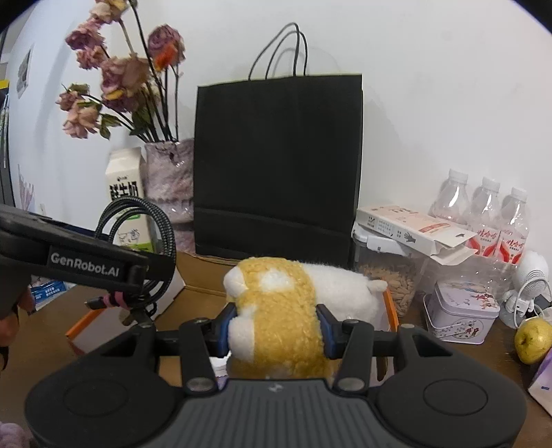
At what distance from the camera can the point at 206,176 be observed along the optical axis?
1.229 feet

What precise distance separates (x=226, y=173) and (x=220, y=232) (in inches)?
3.68

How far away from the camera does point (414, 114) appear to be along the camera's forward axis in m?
0.319

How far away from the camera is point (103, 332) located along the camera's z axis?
236 millimetres

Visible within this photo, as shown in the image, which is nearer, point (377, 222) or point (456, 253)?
point (456, 253)

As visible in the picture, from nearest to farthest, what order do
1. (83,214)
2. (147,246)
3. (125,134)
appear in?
(147,246)
(125,134)
(83,214)

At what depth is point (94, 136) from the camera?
609 millimetres

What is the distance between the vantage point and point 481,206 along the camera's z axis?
30.7 centimetres

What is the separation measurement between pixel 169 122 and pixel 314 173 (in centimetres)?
30.2

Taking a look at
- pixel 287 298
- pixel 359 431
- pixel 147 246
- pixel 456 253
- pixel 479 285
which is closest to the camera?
pixel 359 431

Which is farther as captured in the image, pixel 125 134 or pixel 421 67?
pixel 125 134

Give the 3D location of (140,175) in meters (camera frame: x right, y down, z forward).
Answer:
(-0.246, -0.133, 0.406)

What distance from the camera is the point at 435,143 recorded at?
32.3 centimetres

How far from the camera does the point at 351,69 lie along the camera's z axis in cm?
32.6

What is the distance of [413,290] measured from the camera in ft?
1.078

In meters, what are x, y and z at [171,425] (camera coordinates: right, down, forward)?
(-0.021, 0.036, 0.040)

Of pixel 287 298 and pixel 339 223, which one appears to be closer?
pixel 287 298

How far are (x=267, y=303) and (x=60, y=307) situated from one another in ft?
1.433

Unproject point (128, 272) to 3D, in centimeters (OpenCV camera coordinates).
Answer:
(-6.8, 1.1, 10.3)

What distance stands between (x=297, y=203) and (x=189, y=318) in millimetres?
221

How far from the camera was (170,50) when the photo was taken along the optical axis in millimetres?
209

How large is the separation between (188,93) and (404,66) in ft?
1.370

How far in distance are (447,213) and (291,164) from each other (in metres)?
0.247
